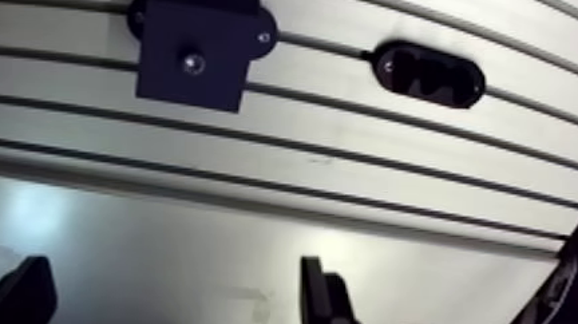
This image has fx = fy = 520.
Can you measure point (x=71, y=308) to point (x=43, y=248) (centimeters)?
That's roughly 10.3 centimeters.
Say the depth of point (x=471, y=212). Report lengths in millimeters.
Somewhere near 526 millimeters.
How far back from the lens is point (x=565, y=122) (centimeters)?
I'd say 46.3 centimeters.
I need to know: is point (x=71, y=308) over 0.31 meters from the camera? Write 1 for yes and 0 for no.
1
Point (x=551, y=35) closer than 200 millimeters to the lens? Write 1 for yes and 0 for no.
0
